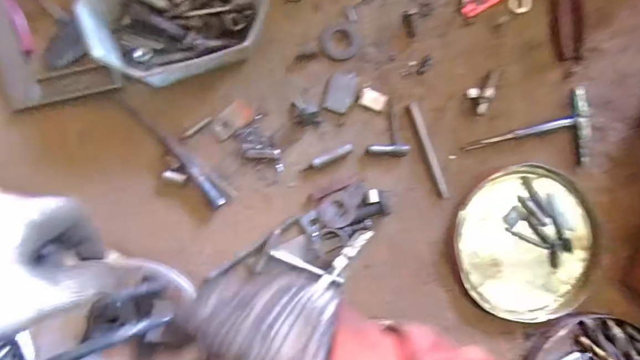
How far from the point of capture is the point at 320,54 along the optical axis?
1.386 ft

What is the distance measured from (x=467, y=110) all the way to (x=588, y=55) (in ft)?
0.520

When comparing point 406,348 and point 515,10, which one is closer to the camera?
point 406,348

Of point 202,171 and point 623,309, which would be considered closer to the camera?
point 202,171

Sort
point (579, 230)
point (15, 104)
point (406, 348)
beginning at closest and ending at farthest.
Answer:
point (406, 348)
point (15, 104)
point (579, 230)

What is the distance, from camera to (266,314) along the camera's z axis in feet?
0.767

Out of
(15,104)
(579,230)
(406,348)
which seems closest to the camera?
(406,348)

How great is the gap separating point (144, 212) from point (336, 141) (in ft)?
0.791

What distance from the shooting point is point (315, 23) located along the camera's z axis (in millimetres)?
419

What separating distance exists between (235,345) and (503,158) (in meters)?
0.377

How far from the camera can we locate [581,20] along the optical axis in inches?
16.41

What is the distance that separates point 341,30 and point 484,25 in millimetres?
172

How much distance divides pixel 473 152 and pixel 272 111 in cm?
25.5

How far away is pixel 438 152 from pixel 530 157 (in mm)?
116

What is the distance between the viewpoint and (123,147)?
1.308 ft

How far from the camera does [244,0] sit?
0.384m

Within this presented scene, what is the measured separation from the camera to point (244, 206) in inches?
16.06

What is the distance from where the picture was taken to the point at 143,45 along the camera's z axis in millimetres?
386

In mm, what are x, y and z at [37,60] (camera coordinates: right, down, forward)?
(-311, -132, 377)

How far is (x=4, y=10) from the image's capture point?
36.6 centimetres

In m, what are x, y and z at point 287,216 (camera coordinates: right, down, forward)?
(-0.040, 0.044, 0.411)

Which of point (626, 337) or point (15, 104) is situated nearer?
point (15, 104)

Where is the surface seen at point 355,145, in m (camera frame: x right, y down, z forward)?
(0.043, -0.042, 0.418)
